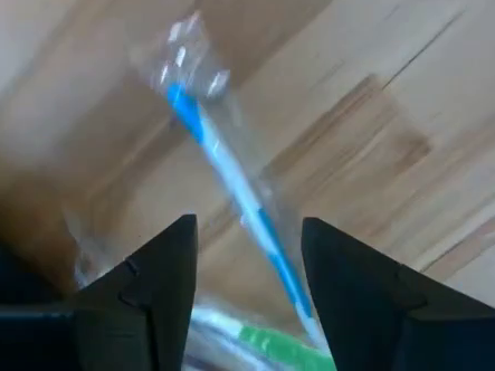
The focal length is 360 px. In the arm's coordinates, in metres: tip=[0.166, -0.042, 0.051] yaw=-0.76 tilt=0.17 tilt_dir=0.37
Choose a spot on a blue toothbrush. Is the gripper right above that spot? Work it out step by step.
Blue toothbrush: pixel (229, 186)
Where the gripper would land: (228, 192)
Offset right in the image ≈ 0.000 m
Offset up in the image ≈ 0.003 m
Image right, in the arm's axes = (cos(yaw), sin(yaw)) = (cos(-0.76), sin(-0.76)) = (0.725, -0.689)
Image up, in the arm's axes = (-sin(yaw), cos(yaw)) = (0.689, 0.725)
Move = offset right × image right + offset up × image up = 0.000 × (0.725, -0.689) + 0.003 × (0.689, 0.725) = (0.002, 0.002) m
Goal = tip + move = (0.166, -0.042) + (0.002, 0.002) = (0.168, -0.040) m
Length of the move = √(0.002² + 0.002²) = 0.003 m
Lined up (within 0.02 m)? 0.003 < 0.02, so yes
